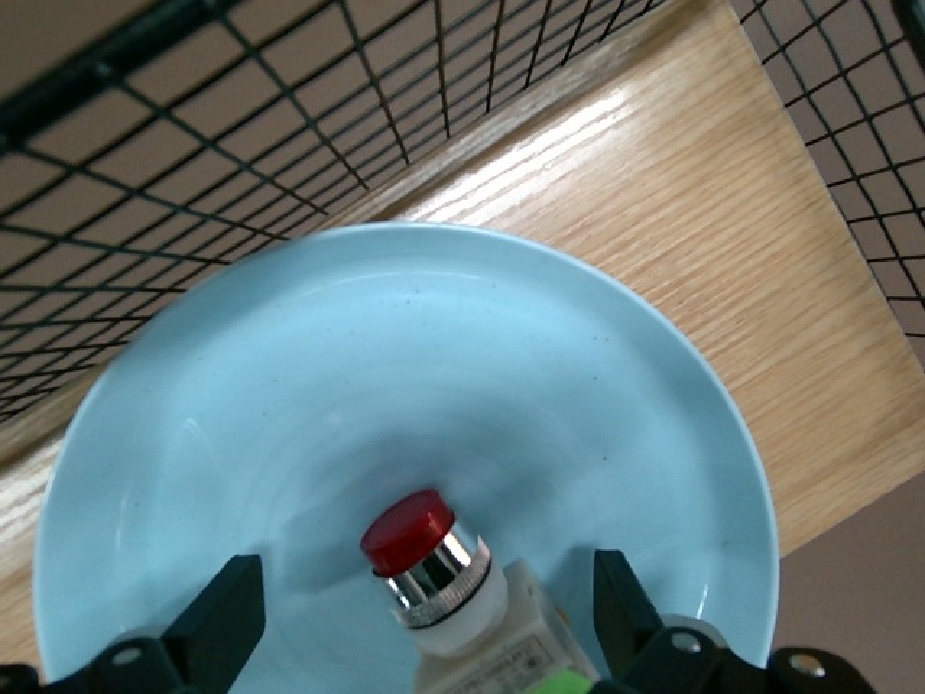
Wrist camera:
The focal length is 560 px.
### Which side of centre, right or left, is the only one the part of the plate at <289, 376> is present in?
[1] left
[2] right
[1]

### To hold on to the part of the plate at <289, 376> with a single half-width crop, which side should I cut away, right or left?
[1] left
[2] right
[2]

